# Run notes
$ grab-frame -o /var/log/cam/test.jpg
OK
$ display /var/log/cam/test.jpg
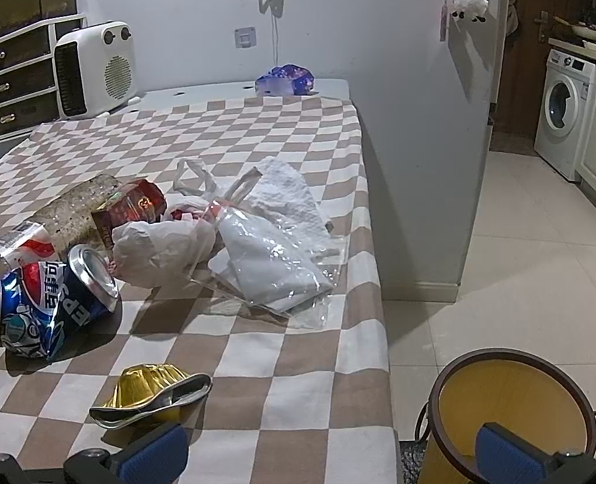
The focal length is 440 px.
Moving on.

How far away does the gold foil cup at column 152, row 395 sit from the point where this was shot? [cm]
22.8

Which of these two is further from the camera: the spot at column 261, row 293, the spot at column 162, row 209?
spot at column 162, row 209

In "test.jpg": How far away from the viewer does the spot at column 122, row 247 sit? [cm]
28.7

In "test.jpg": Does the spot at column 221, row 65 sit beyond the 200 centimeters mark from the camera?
No.

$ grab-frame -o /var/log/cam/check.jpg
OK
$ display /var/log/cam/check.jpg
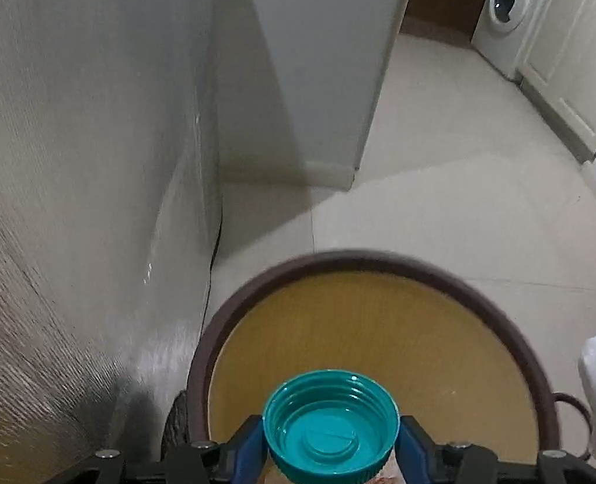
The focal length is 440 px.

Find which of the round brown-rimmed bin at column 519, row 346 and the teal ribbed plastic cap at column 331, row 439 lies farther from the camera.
round brown-rimmed bin

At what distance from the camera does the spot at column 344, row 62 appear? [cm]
96.4

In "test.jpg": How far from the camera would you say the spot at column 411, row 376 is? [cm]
119.1

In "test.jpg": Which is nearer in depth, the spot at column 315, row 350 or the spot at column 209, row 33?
spot at column 315, row 350

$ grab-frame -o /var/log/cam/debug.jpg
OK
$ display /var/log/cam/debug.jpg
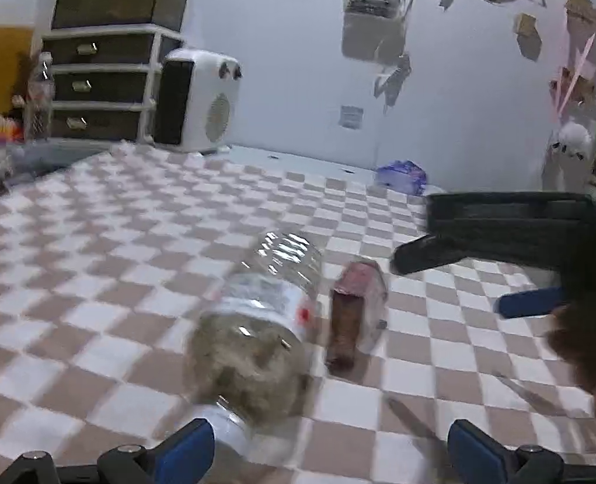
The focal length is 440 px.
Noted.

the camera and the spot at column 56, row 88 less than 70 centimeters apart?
No.

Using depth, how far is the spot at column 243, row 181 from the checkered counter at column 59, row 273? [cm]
43.2

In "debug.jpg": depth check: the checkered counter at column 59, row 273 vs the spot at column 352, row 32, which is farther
spot at column 352, row 32

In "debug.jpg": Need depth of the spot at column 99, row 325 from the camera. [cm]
28.7

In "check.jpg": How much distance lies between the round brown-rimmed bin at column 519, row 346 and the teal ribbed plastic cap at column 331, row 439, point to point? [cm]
21.0

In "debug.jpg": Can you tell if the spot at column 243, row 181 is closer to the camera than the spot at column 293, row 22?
Yes.

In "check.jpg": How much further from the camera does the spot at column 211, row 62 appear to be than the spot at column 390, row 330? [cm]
42.5

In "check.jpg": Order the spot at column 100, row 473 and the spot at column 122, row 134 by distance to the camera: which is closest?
spot at column 100, row 473

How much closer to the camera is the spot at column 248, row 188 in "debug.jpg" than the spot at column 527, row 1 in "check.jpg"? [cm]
118.6

